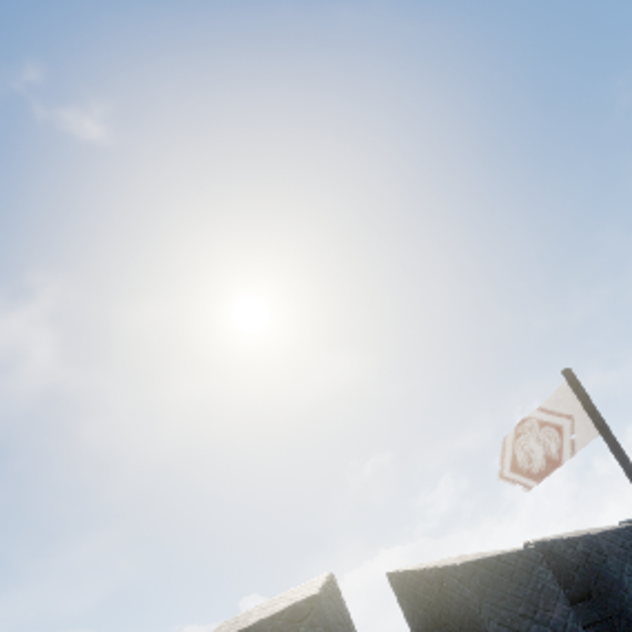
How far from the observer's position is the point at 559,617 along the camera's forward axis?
284 inches

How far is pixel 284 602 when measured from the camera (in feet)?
21.5

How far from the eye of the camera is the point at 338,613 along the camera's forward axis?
6.52 m

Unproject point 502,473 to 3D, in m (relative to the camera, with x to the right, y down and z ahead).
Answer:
(4.36, 3.75, 15.72)

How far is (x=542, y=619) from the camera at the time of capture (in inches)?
279

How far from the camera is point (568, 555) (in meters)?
8.88

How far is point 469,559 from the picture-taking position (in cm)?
739

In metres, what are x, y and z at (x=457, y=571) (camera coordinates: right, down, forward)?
(1.53, 2.78, 7.17)

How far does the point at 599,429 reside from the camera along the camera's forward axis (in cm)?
1375

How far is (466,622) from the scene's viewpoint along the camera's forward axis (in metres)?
6.99

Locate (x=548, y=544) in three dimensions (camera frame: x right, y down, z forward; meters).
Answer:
(3.25, 3.22, 9.18)

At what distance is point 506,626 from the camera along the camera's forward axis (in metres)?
6.81
